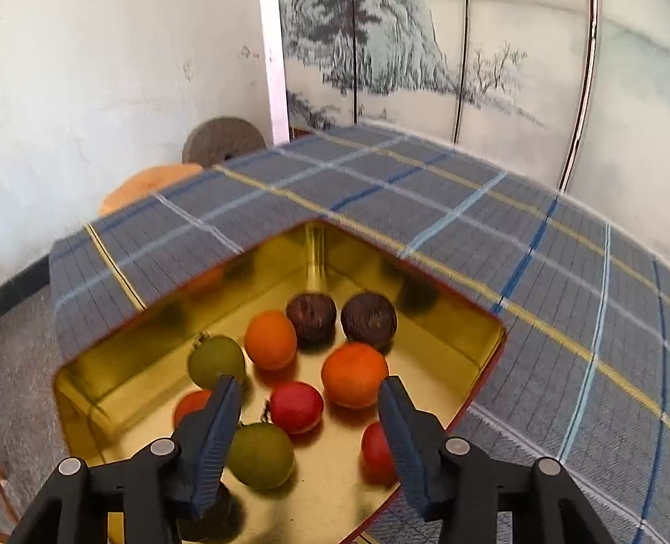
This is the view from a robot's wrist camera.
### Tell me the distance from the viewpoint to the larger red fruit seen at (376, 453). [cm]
14.8cm.

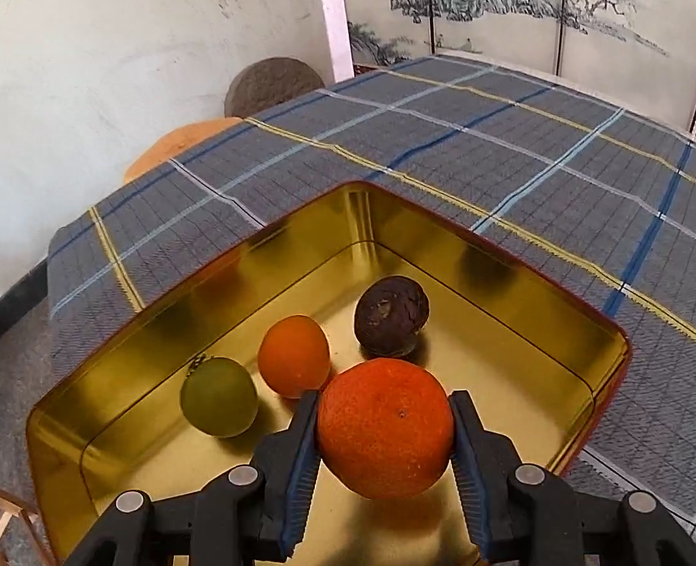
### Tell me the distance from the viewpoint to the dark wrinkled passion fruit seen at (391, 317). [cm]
17.8cm.

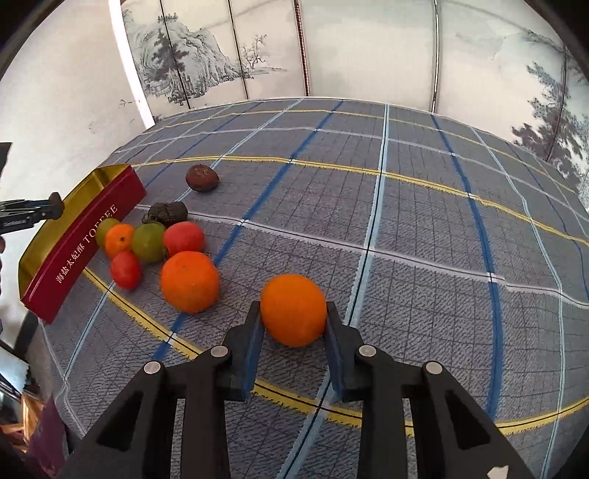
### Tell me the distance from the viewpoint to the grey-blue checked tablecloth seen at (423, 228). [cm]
16.4cm.

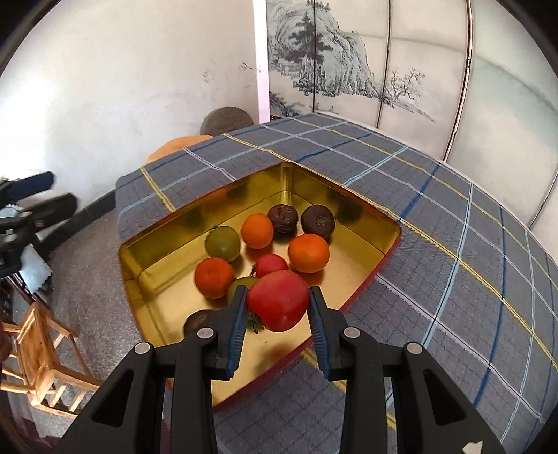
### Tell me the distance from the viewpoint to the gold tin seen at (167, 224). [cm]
20.4cm.

